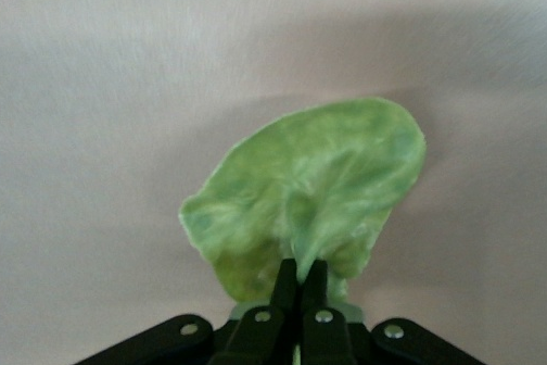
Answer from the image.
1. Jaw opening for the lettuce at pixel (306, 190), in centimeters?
around 6.3 cm
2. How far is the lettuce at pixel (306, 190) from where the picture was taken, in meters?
around 0.153 m
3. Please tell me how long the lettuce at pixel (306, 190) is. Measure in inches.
around 3.8 in
